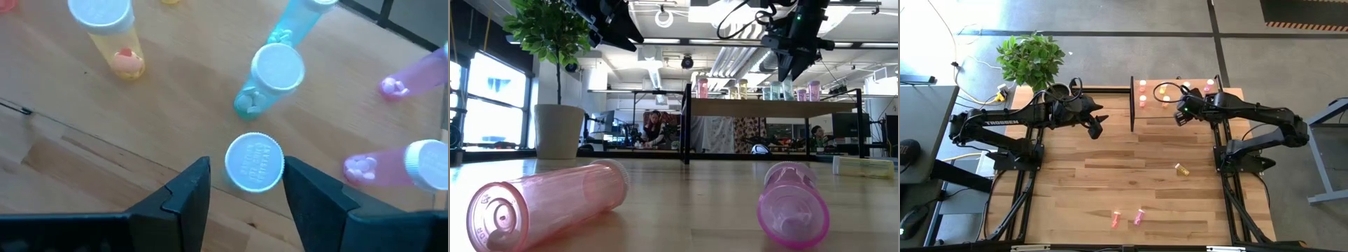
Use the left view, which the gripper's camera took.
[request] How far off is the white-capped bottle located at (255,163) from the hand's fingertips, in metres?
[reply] 0.013 metres.
